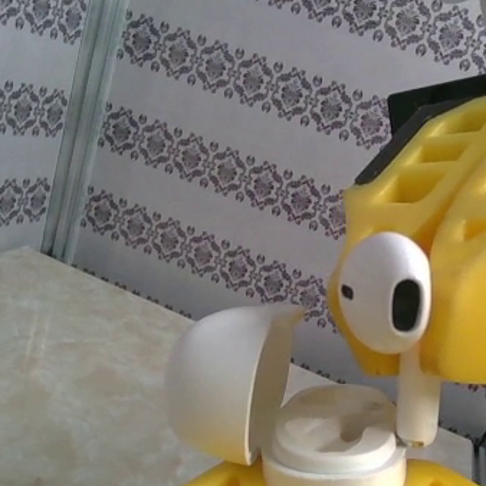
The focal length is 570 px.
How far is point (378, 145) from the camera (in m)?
0.770
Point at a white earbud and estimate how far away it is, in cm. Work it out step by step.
Position in the image: (386, 279)
Opposite edges: (384, 232), (384, 352)
Size in pixels = 352 - 232 = 120 px
True size ≈ 1.6 cm
Depth = focal length · true size / size in pixels = 570 · 1.6 / 120 = 7.6 cm
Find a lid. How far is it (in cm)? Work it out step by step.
Position in the image: (229, 363)
Opposite edges: (209, 453), (242, 308)
Size in pixels = √((242 - 209)² + (453 - 308)²) = 149 px
True size ≈ 2.1 cm
Depth = focal length · true size / size in pixels = 570 · 2.1 / 149 = 8.0 cm
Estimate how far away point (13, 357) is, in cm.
58.1
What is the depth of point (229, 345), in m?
0.079
